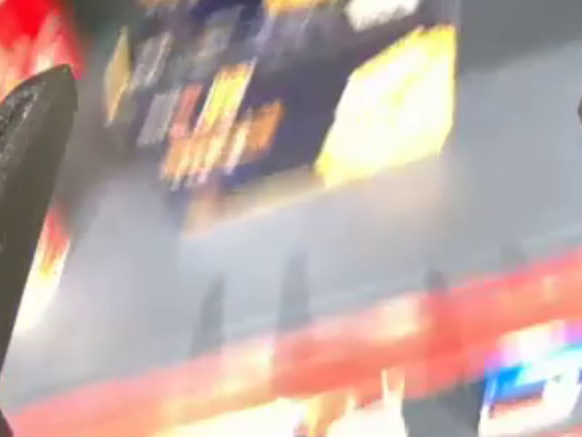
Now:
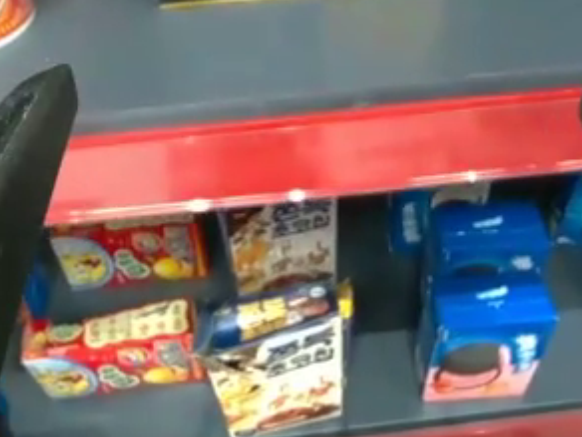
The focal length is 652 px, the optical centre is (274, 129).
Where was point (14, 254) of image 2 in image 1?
on the gripper
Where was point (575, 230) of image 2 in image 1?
out of view
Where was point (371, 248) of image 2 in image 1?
hidden
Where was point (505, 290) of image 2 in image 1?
hidden
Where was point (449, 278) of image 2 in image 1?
hidden
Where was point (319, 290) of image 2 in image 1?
hidden
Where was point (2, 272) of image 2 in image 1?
on the gripper
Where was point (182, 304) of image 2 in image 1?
hidden
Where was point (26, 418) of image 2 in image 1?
out of view
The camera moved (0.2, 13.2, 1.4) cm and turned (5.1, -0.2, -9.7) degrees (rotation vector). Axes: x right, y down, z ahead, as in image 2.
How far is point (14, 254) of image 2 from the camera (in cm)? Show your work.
Same point in image 1: it moves with the camera, so can't triangulate
Depth ≈ 9.9 cm
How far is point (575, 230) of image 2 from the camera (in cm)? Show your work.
Same point in image 1: out of view, so can't triangulate
Depth ≈ 70.7 cm
